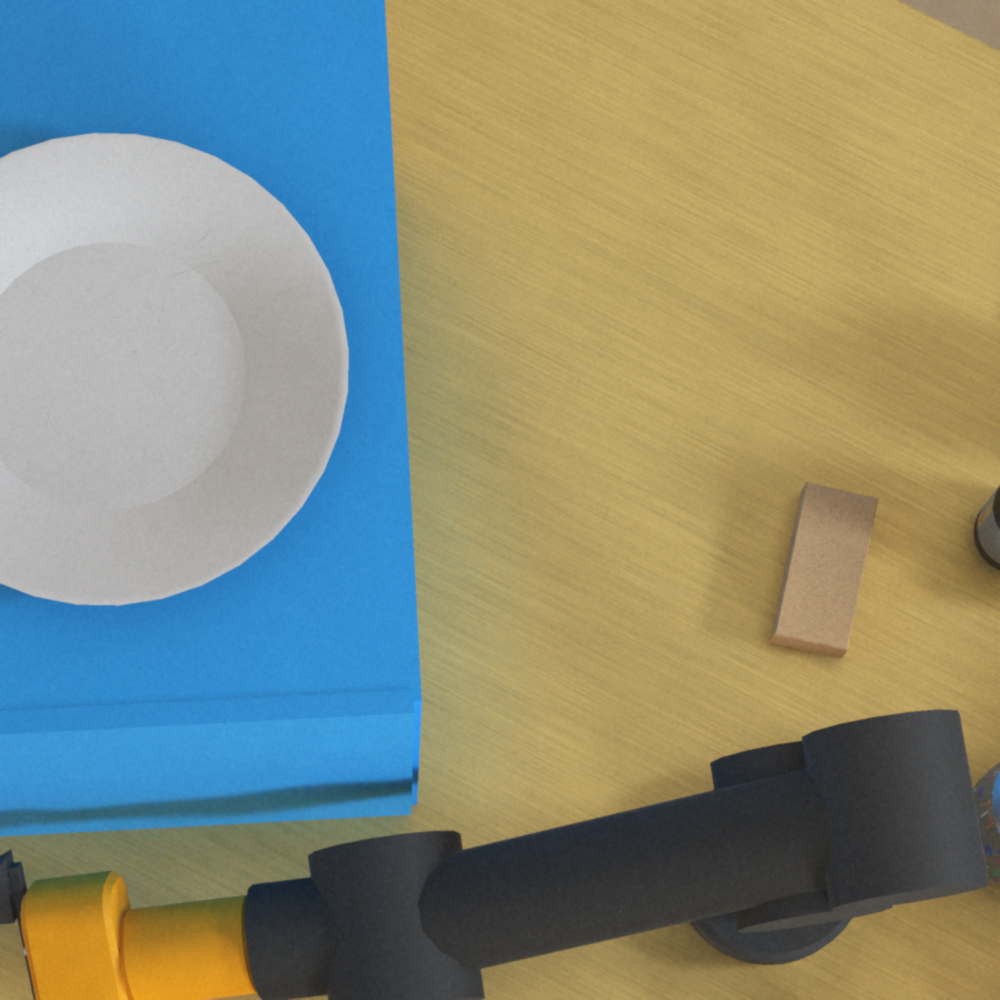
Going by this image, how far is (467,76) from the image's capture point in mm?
2135

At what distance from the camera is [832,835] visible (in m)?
1.809

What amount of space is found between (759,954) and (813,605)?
0.188m

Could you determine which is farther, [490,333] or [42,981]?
[490,333]

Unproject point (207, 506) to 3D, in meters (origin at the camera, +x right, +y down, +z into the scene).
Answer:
(-0.127, 0.003, 1.678)

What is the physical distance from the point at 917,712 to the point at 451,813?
0.342m

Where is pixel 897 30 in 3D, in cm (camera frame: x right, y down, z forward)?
(22.1, -26.1, 214.7)

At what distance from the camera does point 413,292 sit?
2.111 metres

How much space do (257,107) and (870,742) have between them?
1.346ft

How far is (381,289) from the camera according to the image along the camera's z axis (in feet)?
5.605

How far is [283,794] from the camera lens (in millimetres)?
1935

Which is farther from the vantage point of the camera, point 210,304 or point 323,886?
point 323,886

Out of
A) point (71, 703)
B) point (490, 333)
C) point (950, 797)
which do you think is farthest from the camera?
point (490, 333)

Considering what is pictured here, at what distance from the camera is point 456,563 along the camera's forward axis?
208.2cm

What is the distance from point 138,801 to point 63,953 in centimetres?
8.4

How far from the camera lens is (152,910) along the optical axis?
1921 millimetres

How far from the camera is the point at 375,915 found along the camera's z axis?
1.877m

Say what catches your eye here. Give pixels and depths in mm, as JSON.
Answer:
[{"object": "box", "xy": [824, 570], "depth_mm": 2056}]
